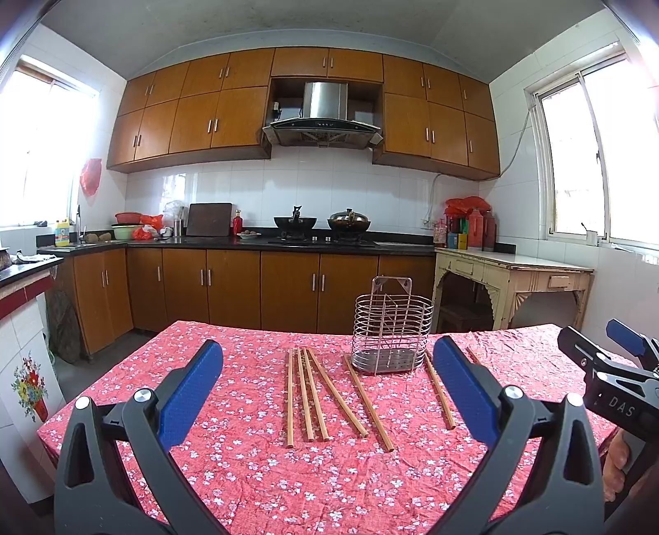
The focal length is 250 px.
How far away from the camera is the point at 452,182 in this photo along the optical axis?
2.123 m

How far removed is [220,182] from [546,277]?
7.919ft

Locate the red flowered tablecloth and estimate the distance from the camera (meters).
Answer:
[268, 473], 0.200 meters

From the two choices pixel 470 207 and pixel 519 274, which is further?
pixel 470 207

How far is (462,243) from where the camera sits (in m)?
1.956

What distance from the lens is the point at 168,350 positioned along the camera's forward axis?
0.425 meters

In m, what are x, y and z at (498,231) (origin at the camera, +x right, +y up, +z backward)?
(1.503, 0.325, -1.883)

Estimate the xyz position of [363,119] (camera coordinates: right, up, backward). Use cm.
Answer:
(31.4, 133.1, -199.6)

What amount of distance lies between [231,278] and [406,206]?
1.554 metres

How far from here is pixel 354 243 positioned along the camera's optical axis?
179.3 cm

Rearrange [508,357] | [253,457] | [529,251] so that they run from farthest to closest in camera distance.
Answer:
1. [529,251]
2. [508,357]
3. [253,457]

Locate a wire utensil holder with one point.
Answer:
(390, 334)

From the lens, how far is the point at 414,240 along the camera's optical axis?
2.158 metres

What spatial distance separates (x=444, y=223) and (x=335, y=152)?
1145 millimetres

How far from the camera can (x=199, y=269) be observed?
1550 millimetres

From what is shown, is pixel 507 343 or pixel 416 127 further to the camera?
pixel 416 127

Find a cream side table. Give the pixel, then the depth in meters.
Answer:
(511,280), 0.833 meters

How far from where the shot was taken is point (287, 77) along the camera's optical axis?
1580 millimetres

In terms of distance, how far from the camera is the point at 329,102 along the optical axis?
1663 mm

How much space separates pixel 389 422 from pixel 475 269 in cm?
103.6
